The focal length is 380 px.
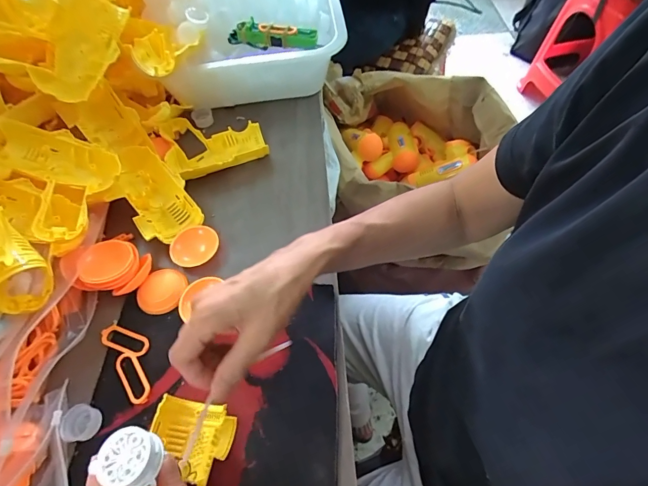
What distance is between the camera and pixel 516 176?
0.970 feet

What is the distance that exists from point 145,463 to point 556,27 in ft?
5.88

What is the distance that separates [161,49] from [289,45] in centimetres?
16.9

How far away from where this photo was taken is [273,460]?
327mm

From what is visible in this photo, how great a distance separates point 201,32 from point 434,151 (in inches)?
22.14

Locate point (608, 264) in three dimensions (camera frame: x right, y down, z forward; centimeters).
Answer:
(14.6, 1.1, 19.2)

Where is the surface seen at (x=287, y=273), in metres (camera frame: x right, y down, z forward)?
(-0.028, 0.023, 0.288)

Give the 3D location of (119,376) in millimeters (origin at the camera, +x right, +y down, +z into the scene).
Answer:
(-199, 130, 368)

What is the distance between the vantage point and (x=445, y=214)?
1.211 feet

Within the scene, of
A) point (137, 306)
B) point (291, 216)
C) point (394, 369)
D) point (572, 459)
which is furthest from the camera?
point (394, 369)

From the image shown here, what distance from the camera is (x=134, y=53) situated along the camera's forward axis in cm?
45.4

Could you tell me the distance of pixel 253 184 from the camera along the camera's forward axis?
0.51m

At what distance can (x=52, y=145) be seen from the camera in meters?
0.43

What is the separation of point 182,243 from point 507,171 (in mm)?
339

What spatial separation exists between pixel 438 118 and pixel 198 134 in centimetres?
56.3

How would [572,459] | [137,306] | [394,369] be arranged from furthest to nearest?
[394,369] → [137,306] → [572,459]

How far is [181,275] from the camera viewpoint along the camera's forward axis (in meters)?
0.42

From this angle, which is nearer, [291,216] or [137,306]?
[137,306]

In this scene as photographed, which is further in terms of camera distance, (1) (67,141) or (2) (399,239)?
(1) (67,141)

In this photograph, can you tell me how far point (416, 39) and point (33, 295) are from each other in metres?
1.07

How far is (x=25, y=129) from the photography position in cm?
41.8

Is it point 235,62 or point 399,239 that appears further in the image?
point 235,62

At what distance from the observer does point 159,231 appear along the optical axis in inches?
17.39
